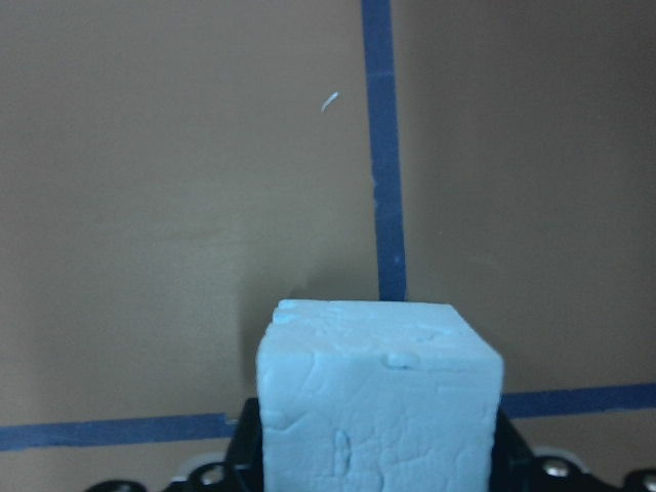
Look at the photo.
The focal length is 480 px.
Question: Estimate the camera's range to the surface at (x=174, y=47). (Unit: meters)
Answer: 0.162

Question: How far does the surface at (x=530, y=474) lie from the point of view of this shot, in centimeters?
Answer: 11.0

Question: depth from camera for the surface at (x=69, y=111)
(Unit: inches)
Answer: 6.5

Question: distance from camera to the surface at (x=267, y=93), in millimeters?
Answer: 164

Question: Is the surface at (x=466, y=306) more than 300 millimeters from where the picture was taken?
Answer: Nope

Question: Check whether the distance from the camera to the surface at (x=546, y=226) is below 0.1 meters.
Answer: Nope

